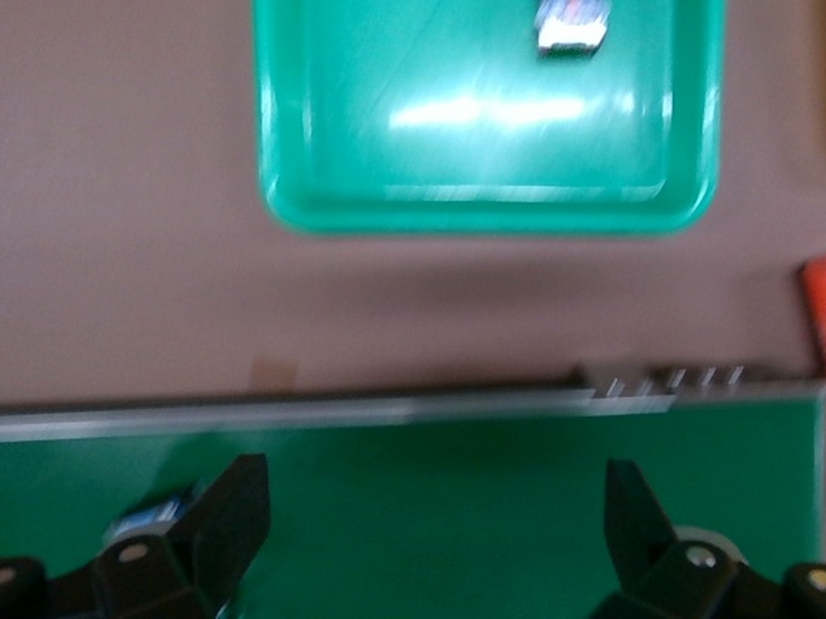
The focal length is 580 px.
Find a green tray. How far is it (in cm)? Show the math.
Location: (414, 113)
Edges: (258, 69), (721, 69)
Apparent size = 721 - 258 = 463 px
Actual size ~ 24.9 cm
Distance = focal length * actual size / apparent size = 580 * 24.9 / 463 = 31.2 cm
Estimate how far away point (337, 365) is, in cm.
35.6
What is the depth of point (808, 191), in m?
0.331
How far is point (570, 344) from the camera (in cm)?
34.8
